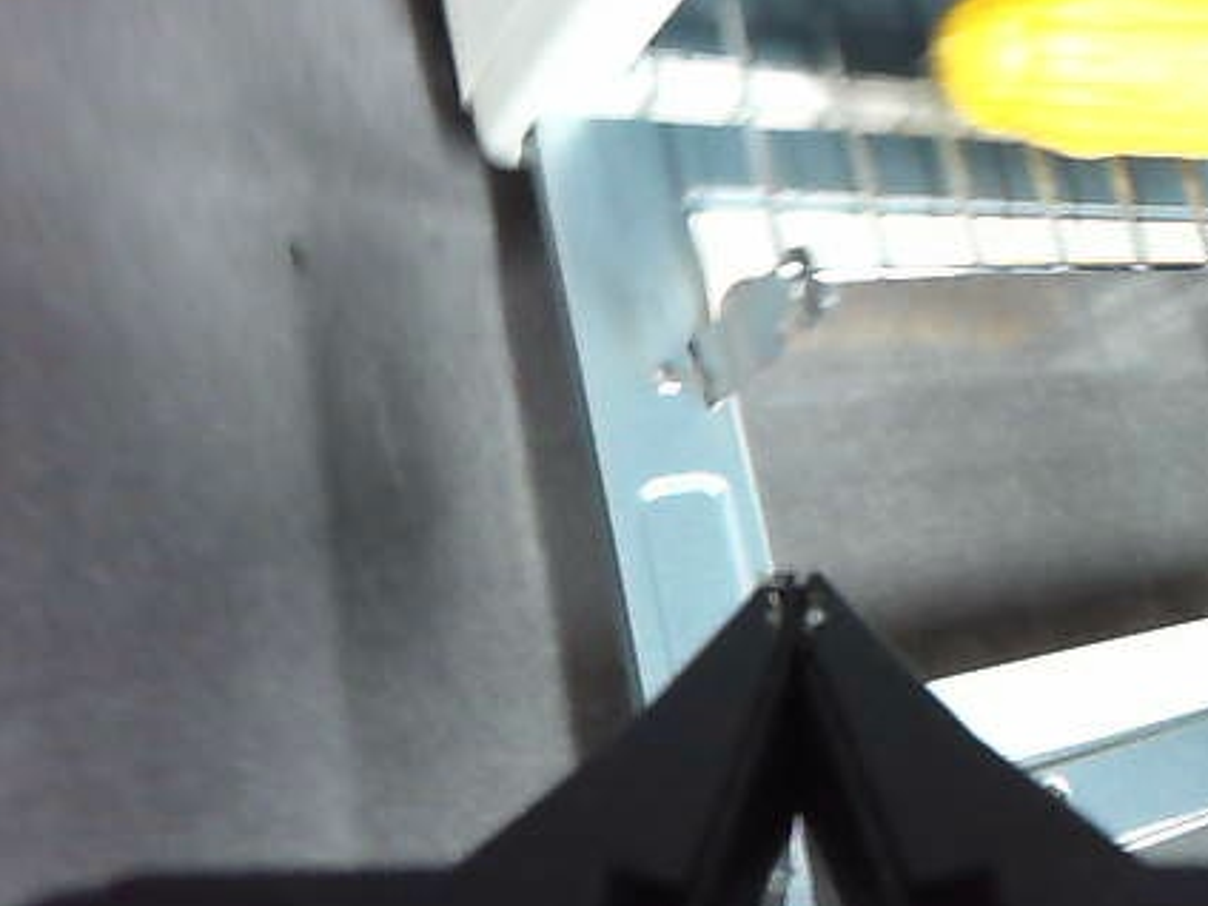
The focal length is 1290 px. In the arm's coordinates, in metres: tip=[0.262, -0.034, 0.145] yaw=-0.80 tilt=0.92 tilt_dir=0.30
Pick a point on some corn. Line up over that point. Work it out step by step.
Corn: pixel (1086, 55)
Spot straight below the gripper: (403, 802)
Offset right in the picture: about 0.101 m
Offset up in the picture: about 0.146 m
Picture right, in the arm's axes = (cos(yaw), sin(yaw)) = (cos(-0.80), sin(-0.80)) = (0.697, -0.717)
Picture up, in the arm's axes = (-sin(yaw), cos(yaw)) = (0.717, 0.697)
Move = offset right * picture right + offset up * picture up = 0.101 * (0.697, -0.717) + 0.146 * (0.717, 0.697) = (0.175, 0.029) m
New position = tip + move = (0.262, -0.034) + (0.175, 0.029) = (0.437, -0.005) m
Length of the move = sqrt(0.175^2 + 0.029^2) = 0.177 m
Lined up to begin with (within 0.02 m)? 0.177 >= 0.02, so no
